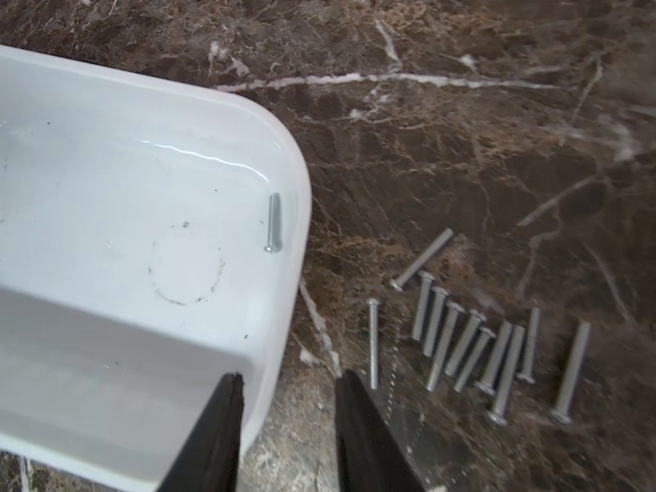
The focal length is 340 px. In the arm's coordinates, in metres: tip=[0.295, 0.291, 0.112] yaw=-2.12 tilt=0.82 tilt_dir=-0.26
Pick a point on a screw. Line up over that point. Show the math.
Screw: at (567, 388)
Spot straight below the gripper: (338, 357)
Offset right in the image ≈ 0.103 m
Offset up in the image ≈ -0.008 m
Image right, in the arm's axes = (cos(yaw), sin(yaw)) = (cos(-2.12), sin(-2.12)) = (-0.522, -0.853)
Image up, in the arm's axes = (-sin(yaw), cos(yaw)) = (0.853, -0.522)
Move = offset right · image right + offset up · image up = 0.103 · (-0.522, -0.853) + (-0.008) · (0.853, -0.522) = (-0.061, -0.084) m
Goal = tip + move = (0.295, 0.291) + (-0.061, -0.084) = (0.234, 0.207) m
Length of the move = √((-0.061)² + (-0.084)²) = 0.104 m
Lined up already (within 0.02 m)? 0.104 ≥ 0.02, so no
